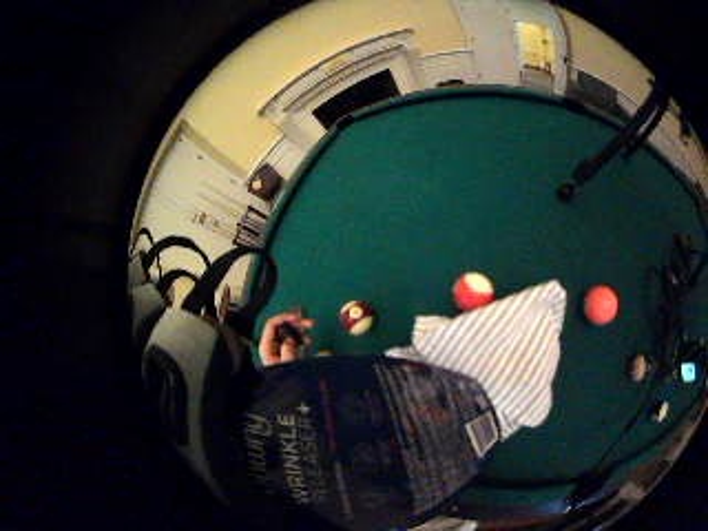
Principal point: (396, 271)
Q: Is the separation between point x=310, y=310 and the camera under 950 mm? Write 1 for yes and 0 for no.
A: 1
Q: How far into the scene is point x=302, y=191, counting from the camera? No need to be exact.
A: ~671 mm
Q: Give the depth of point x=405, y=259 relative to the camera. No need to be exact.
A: ~318 mm
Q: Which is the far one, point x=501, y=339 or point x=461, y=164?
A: point x=461, y=164
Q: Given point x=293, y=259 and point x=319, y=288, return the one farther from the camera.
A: point x=293, y=259
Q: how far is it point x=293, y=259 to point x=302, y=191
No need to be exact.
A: ~392 mm
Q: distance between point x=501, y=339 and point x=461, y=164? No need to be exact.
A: ~379 mm
